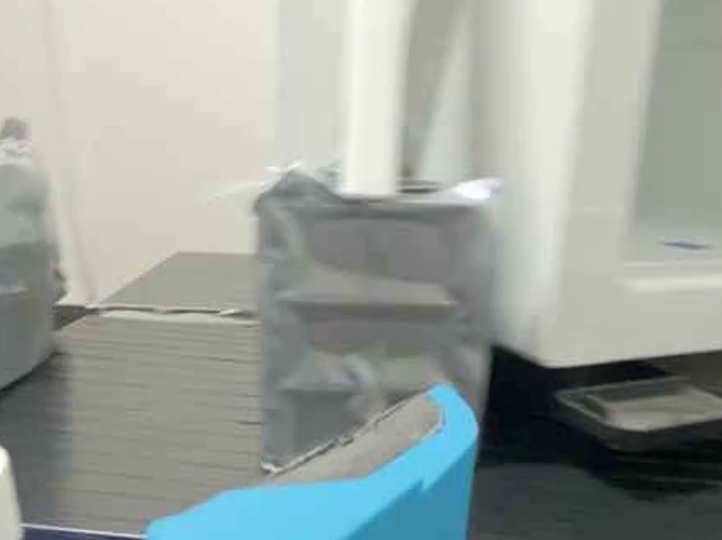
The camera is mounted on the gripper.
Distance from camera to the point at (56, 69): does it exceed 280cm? No.
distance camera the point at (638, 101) 30.1cm.
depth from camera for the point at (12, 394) 37.4cm.
